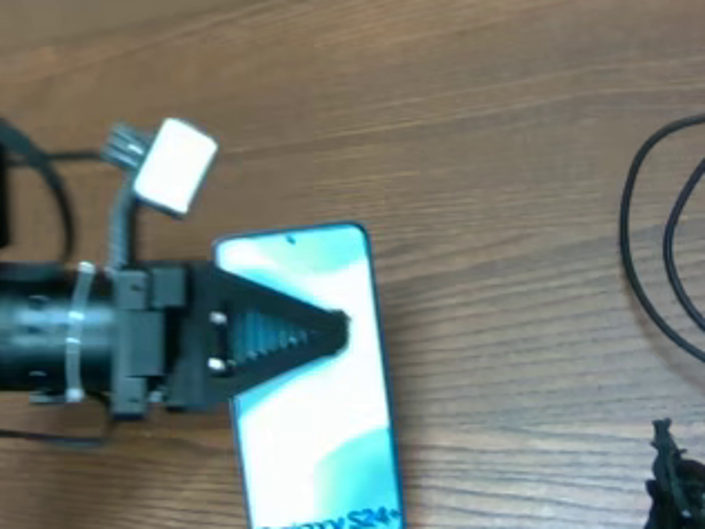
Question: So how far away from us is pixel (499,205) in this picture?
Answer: I'd say 47.0 cm.

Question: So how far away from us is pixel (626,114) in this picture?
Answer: I'd say 47.6 cm.

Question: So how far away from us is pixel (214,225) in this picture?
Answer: I'd say 52.2 cm.

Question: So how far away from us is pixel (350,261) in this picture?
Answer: I'd say 36.0 cm.

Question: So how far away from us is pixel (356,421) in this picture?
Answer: I'd say 35.4 cm.

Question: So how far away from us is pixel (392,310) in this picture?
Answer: I'd say 45.6 cm.

